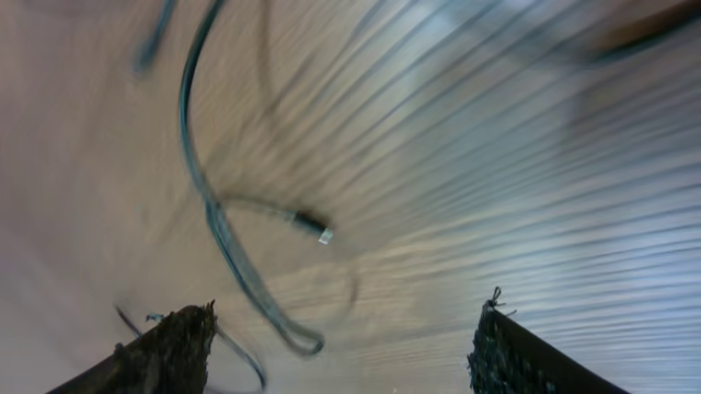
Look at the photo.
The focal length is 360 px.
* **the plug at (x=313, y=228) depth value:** 26 centimetres
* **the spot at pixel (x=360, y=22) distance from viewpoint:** 17 centimetres
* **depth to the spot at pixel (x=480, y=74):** 16 centimetres
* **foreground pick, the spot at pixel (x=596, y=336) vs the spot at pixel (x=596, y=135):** The spot at pixel (x=596, y=135)
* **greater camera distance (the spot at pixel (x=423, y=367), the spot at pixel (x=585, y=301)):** The spot at pixel (x=423, y=367)
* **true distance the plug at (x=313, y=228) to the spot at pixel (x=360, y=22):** 14 centimetres
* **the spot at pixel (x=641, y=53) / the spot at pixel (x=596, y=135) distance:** 3 centimetres
